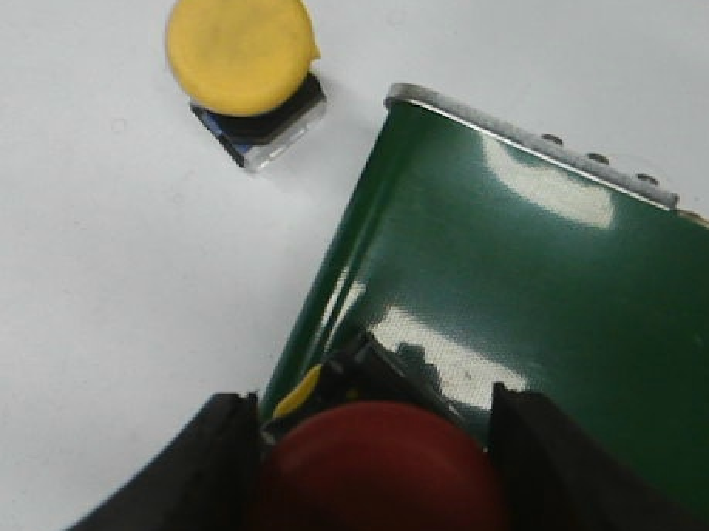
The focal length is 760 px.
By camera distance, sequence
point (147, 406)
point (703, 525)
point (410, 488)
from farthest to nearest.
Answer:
point (147, 406) > point (410, 488) > point (703, 525)

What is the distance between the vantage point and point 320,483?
106 mm

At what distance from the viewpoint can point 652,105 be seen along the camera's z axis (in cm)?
27.3

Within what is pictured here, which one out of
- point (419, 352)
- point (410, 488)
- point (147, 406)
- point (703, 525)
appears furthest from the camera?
point (147, 406)

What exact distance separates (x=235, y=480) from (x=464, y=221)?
108mm

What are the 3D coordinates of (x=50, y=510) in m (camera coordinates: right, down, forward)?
(-0.103, 0.083, 0.260)

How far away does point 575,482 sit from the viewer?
91 millimetres

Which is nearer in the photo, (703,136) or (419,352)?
(419,352)

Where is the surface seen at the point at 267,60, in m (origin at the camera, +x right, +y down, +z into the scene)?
(-0.022, -0.052, 0.195)

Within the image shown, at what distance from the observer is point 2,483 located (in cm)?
26.1

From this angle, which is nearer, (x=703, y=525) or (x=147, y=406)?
(x=703, y=525)

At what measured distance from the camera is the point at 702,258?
19.7 cm

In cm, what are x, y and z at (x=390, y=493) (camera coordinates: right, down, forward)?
(0.5, 3.2, 10.5)

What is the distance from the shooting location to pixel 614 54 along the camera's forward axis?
0.274 metres

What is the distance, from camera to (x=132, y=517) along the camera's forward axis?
0.082 meters

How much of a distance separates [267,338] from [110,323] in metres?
0.054

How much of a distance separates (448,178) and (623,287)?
0.176 feet

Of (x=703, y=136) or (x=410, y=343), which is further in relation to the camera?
(x=703, y=136)

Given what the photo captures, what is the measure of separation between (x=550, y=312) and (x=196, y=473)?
12.5 centimetres

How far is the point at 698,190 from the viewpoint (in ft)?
0.889

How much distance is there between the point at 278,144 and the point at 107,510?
0.185m

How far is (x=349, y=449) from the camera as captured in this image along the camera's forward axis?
4.21 inches

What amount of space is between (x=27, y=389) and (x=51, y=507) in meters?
0.041
